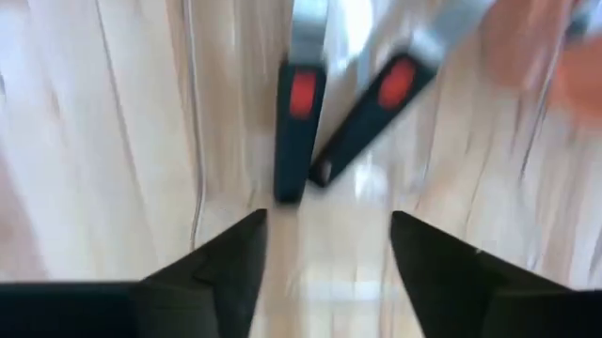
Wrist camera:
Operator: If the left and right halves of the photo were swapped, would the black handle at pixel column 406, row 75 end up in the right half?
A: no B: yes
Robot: A
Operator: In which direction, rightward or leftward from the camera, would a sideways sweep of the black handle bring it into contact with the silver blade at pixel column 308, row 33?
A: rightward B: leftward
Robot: B
